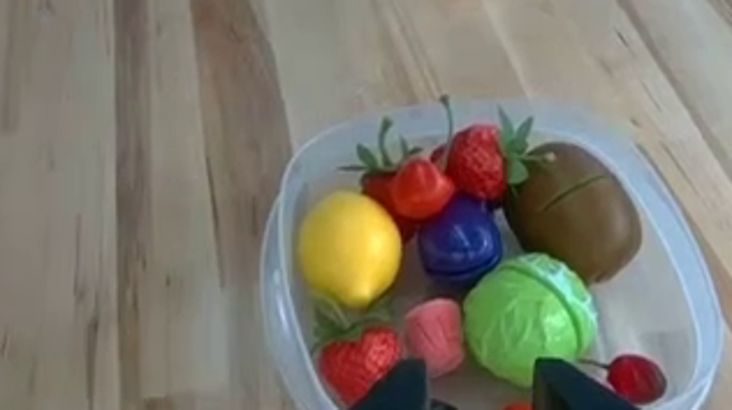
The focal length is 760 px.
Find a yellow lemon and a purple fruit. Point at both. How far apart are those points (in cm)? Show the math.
Yellow lemon: pixel (346, 235), depth ~ 30.1 cm
Purple fruit: pixel (459, 239), depth ~ 31.0 cm
Gap in the image plane ~ 4.6 cm
Depth gap = 31.0 - 30.1 = 0.9 cm
Straight-line distance = sqrt(gap in the image plane**2 + depth gap**2) = sqrt(4.6**2 + 0.9**2) = 4.7 cm
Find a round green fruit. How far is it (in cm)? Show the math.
Location: (531, 306)
Edges: (470, 350), (584, 285)
Apparent size = sqrt((584 - 470)**2 + (350 - 285)**2) = 131 px
True size ~ 5.2 cm
Distance = focal length * true size / apparent size = 760 * 5.2 / 131 = 30.2 cm
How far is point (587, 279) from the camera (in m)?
0.313
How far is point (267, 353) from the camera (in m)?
0.319
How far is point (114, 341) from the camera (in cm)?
31.6
